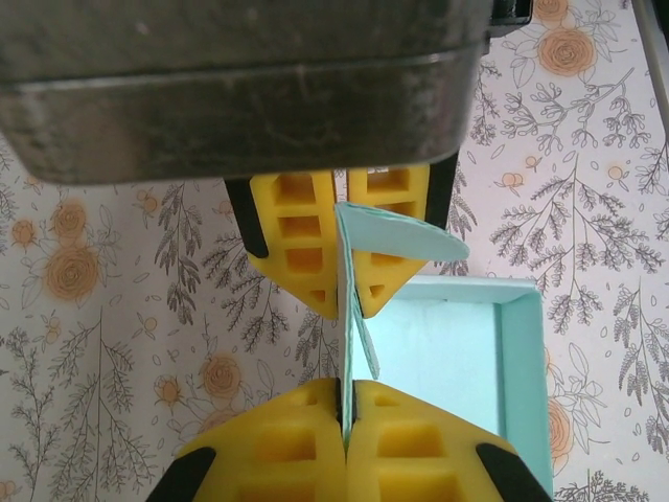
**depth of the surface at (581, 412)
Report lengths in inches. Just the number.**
9.6

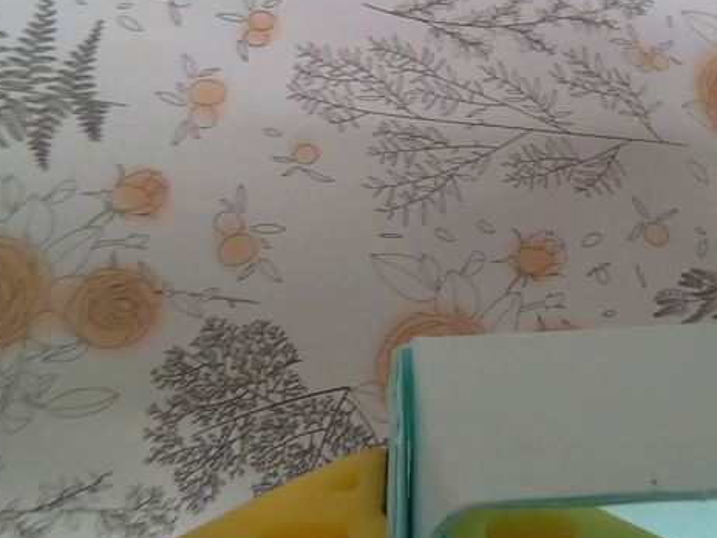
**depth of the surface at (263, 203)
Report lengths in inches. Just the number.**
8.4

